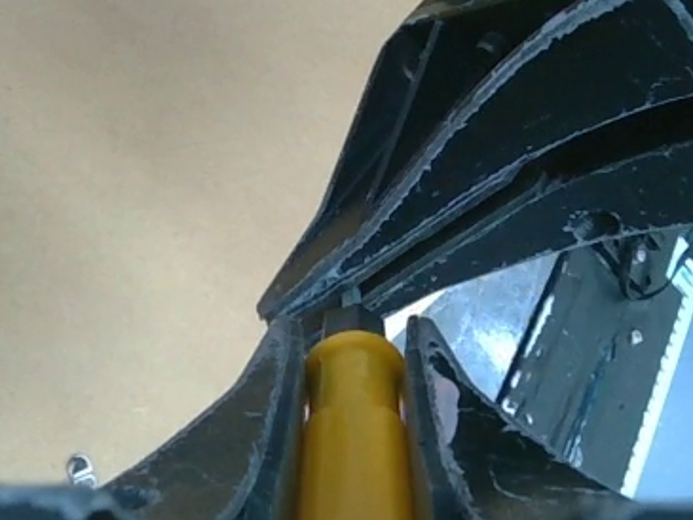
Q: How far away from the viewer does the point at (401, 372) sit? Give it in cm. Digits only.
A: 12
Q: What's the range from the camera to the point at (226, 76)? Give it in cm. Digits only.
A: 38
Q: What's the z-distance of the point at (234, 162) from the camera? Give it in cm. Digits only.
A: 38
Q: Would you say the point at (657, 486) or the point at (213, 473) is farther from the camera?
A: point at (657, 486)
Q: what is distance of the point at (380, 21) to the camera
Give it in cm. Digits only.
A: 44
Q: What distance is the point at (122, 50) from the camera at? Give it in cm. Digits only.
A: 35
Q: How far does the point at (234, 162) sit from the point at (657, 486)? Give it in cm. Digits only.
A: 36
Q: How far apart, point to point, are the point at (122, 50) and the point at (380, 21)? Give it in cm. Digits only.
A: 15
